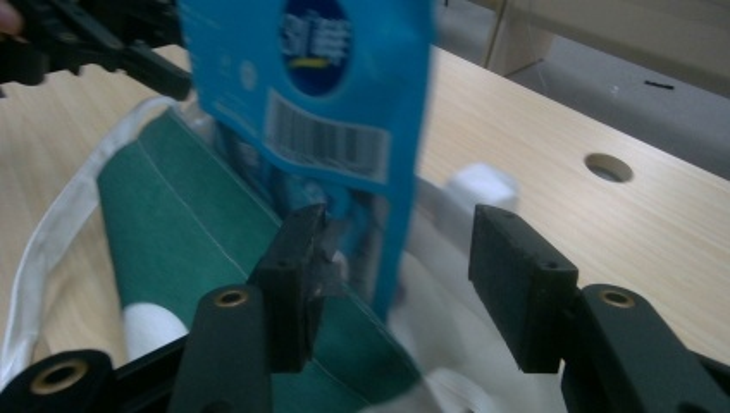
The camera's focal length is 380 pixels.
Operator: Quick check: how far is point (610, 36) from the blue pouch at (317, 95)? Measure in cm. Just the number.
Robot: 176.4
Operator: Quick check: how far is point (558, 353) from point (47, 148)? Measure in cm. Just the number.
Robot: 47.2
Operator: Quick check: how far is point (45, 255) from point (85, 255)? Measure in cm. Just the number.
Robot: 2.8
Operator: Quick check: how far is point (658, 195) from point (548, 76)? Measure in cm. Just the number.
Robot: 193.6
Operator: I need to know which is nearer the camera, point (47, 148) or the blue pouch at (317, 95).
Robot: blue pouch at (317, 95)
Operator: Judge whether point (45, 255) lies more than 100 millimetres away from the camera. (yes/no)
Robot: Yes
